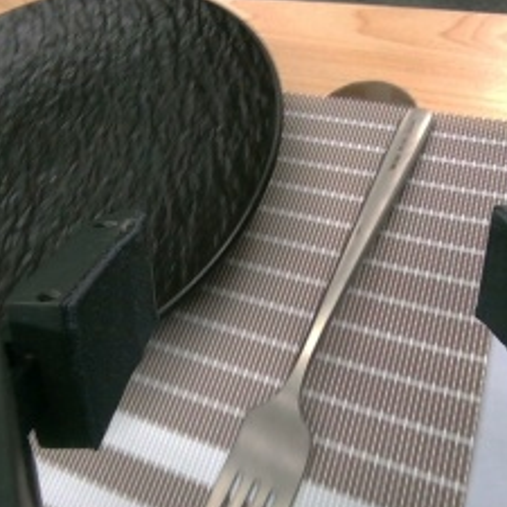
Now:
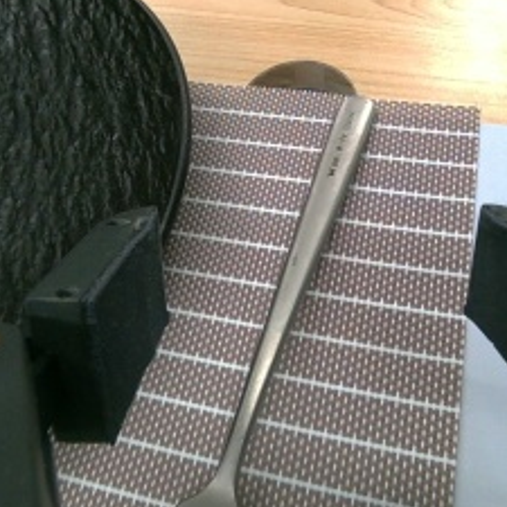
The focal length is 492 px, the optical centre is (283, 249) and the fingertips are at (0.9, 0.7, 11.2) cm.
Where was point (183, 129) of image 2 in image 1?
[276, 125]
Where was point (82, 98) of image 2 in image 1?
[193, 97]
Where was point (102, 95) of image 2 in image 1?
[210, 96]
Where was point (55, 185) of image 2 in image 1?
[167, 164]
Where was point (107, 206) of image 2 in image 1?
[210, 180]
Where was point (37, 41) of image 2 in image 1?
[159, 53]
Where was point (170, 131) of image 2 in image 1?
[265, 125]
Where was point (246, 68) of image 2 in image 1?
[324, 85]
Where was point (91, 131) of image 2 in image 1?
[199, 124]
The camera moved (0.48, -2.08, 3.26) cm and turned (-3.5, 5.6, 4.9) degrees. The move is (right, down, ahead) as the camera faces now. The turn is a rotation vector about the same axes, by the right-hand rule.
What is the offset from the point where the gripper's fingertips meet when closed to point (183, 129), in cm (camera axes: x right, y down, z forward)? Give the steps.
Same point in image 1: (276, 125)
Lens distortion: small
Corrected for the turn = (276, 125) rotated by (3.5, -5.6, -4.9) degrees = (215, 95)
Parallax in y = 95 − 129 = -34 px
Pixels from centre = 95 − 249 = -154 px
Depth = (focal length × move down − pixels from centre × move ahead) / parallax = (492 × (-2.08) − (-154) × 3.26) / (-34) = (-1023.36 − (-502.04)) / (-34) = -521.32 / (-34) = 15.3 cm
Right of the camera = (x − centre x) × depth / focal length = (183 − 283) × 15.3 / 492 = -3.1 cm
Down from the camera = (y − centre y) × depth / focal length = (129 − 249) × 15.3 / 492 = -3.7 cm
From the fingertips = (right, down, depth) − fingertips = (-3.1, -3.7, 15.3) − (0.9, 0.7, 11.2) = (-4.0, -4.4, 4.1) cm
Between the fingers? no
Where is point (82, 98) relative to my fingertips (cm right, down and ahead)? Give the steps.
Same point in image 1: (193, 97)
Lens distortion: small
Corrected for the turn = (193, 97) rotated by (3.5, -5.6, -4.9) degrees = (125, 70)
Parallax in x = 125 − 82 = 43 px
Pixels from centre = 125 − 283 = -158 px
Depth = (focal length × move right − pixels from centre × move ahead) / parallax = (492 × 0.48 − (-158) × 3.26) / 43 = (236.16 − (-515.08)) / 43 = 751.24 / 43 = 17.5 cm
Right of the camera = (x − centre x) × depth / focal length = (82 − 283) × 17.5 / 492 = -7.1 cm
Down from the camera = (y − centre y) × depth / focal length = (98 − 249) × 17.5 / 492 = -5.4 cm
From the fingertips = (right, down, depth) − fingertips = (-7.1, -5.4, 17.5) − (0.9, 0.7, 11.2) = (-8.0, -6.1, 6.3) cm
Between the fingers? no
